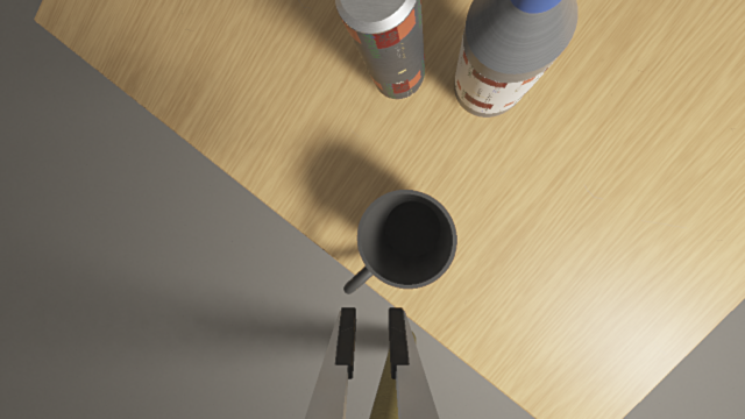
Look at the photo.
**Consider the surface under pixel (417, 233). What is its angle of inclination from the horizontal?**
~0°

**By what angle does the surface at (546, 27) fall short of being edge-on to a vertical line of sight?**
~34°

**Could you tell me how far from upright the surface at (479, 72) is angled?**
~0°

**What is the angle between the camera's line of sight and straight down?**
~12°

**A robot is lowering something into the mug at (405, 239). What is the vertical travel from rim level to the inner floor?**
~79 millimeters

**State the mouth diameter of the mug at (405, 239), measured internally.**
~72 millimeters

